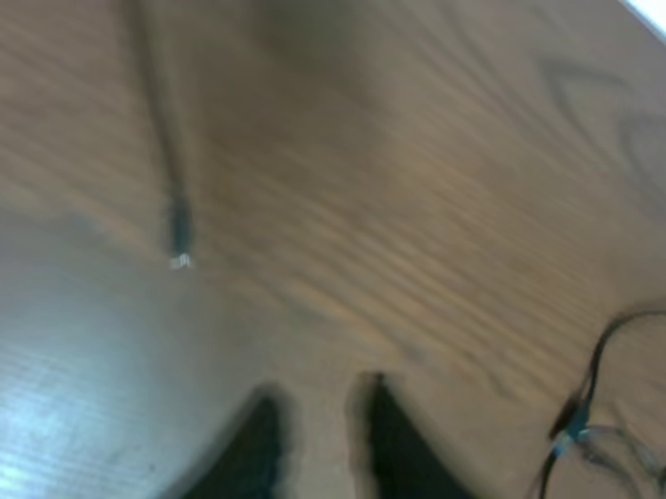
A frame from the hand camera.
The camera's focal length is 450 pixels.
Operator: Depth check: which is nearer the camera, the spot at (661, 226) or the spot at (504, 373)?
Robot: The spot at (504, 373).
Operator: Which object has the greater depth, the spot at (222, 229) or the spot at (451, 440)?
Robot: The spot at (451, 440).
Operator: Give me the depth of the spot at (529, 362). (in millimeters)
Robot: About 349 mm.
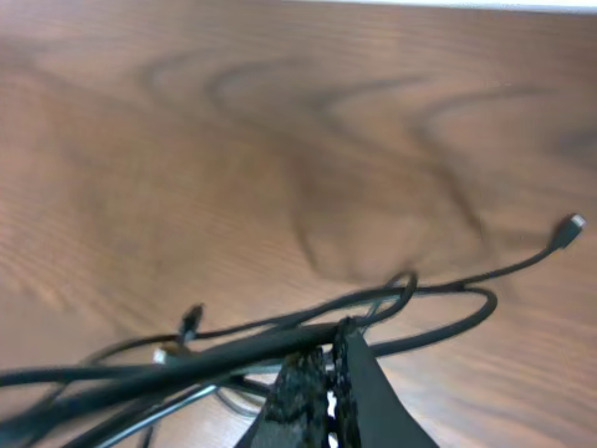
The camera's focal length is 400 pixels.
Operator: Depth check: which is nearer the camera, the spot at (454, 249) or the spot at (162, 223)?
Robot: The spot at (454, 249).
Operator: Which object has the greater depth, the spot at (207, 293) or the spot at (383, 239)?
Robot: The spot at (207, 293).
Operator: Give me the depth of the spot at (479, 315). (in millimeters)
Robot: About 277 mm.
